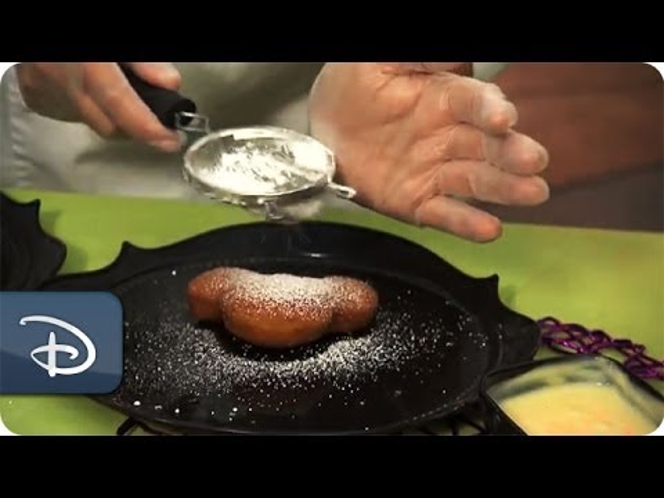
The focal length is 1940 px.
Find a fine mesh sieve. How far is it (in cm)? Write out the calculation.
Position in the image: (245, 158)
Edges: (123, 69), (350, 197)
Apparent size = sqrt((350 - 123)^2 + (197 - 69)^2) = 261 px
Actual size: about 14.1 cm
Distance = focal length * actual size / apparent size = 1940 * 14.1 / 261 = 104.8 cm
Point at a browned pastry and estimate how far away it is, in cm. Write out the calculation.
Position in the image: (281, 305)
Edges: (188, 299), (375, 311)
Apparent size = sqrt((375 - 188)^2 + (311 - 299)^2) = 187 px
Actual size: about 10.1 cm
Distance = focal length * actual size / apparent size = 1940 * 10.1 / 187 = 104.8 cm
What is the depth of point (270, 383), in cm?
102.2
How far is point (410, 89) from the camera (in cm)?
103.2
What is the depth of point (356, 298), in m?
1.054
